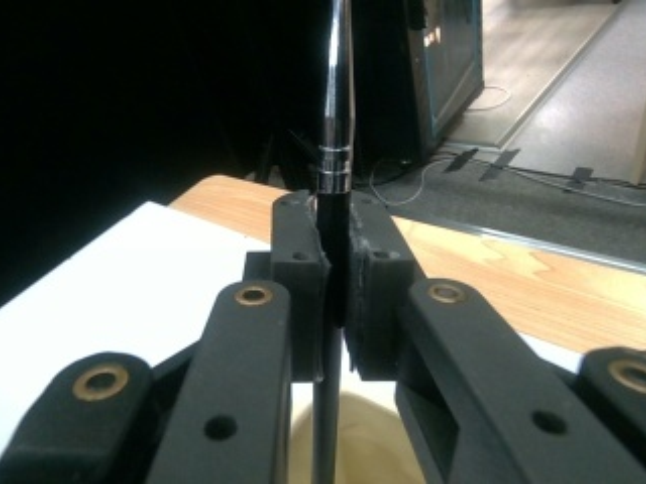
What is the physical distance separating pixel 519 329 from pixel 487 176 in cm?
141.3

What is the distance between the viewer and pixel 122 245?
1.622ft

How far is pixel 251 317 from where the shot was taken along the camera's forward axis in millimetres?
71

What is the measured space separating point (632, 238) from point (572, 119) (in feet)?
2.294

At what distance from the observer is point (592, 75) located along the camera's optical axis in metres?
1.995

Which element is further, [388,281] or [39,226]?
[39,226]

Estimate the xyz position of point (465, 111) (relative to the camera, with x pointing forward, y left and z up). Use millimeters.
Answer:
(2030, -640, 589)

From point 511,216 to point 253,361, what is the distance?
1515 mm

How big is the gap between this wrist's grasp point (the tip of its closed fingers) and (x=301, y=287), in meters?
0.028

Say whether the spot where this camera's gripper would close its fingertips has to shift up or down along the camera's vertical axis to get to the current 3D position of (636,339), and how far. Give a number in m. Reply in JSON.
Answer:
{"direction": "down", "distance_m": 0.055}

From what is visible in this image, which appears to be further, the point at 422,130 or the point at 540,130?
the point at 540,130

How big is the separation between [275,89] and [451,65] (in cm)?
79.4

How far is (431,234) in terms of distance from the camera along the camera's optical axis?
0.420 meters

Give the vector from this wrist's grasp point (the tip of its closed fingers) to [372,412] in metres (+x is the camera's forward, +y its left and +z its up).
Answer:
(0.057, -0.018, -0.057)

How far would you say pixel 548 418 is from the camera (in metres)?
0.054

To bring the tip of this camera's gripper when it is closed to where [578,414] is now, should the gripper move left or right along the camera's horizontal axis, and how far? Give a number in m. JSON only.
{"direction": "right", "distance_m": 0.029}

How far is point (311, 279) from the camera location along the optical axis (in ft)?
0.279

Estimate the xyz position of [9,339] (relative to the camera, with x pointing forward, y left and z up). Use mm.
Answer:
(411, 312, -98)

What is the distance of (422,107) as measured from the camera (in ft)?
5.286

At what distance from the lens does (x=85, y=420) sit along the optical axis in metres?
0.052

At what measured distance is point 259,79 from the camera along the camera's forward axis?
134.0cm

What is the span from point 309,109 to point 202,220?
112.7 cm

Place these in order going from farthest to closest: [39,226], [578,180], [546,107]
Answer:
[546,107], [578,180], [39,226]

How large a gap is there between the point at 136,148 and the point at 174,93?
0.607 feet

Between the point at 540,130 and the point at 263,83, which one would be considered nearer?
the point at 263,83

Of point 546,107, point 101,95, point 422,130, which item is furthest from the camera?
point 546,107

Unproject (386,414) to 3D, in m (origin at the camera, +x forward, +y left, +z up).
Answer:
(0.163, -0.023, -0.064)
